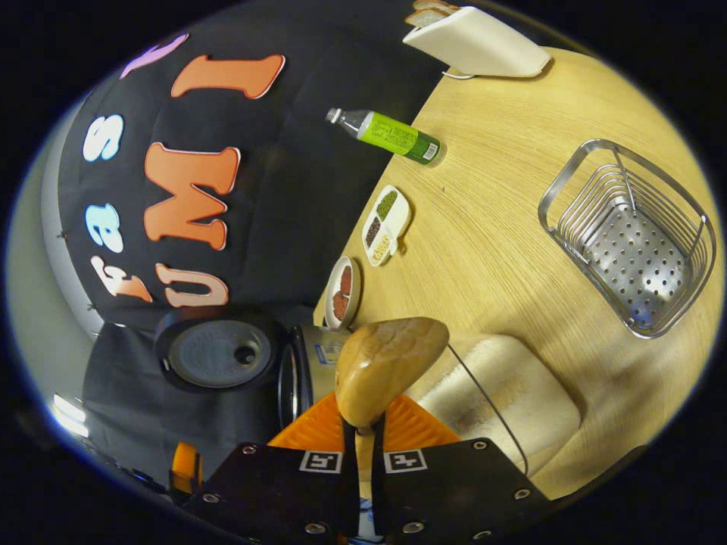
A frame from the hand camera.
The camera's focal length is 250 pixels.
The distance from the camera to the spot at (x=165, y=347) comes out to 26.5 centimetres.
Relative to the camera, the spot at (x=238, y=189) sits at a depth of 55.2 centimetres.
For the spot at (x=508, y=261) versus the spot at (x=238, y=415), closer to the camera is the spot at (x=508, y=261).
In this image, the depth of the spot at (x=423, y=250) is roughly 35.7 centimetres.
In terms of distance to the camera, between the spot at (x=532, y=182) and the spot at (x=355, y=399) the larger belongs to the spot at (x=532, y=182).
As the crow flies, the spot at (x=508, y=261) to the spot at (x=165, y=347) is 47.9 centimetres.
